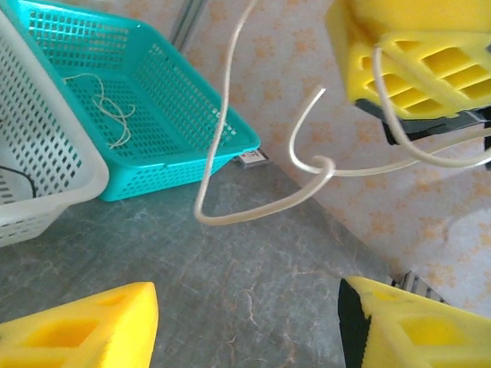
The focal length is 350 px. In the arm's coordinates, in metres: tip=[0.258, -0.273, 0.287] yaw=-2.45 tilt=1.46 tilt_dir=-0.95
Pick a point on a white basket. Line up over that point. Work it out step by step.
White basket: pixel (40, 139)
Going straight down, the gripper lands: below the image
Error right in the image ≈ -0.143 m
Error up in the image ≈ 0.271 m
Image right, in the arm's axes = (cos(yaw), sin(yaw)) = (cos(-2.45), sin(-2.45)) = (-0.770, -0.638)
Image up, in the arm's axes = (-sin(yaw), cos(yaw)) = (0.638, -0.770)
Move = error right × image right + error up × image up = -0.143 × (-0.770, -0.638) + 0.271 × (0.638, -0.770) = (0.283, -0.117) m
New position = tip + move = (0.258, -0.273) + (0.283, -0.117) = (0.541, -0.390) m
Distance to move = √(0.283² + (-0.117)²) = 0.306 m
Already lined up (within 0.02 m)? 0.306 ≥ 0.02, so no
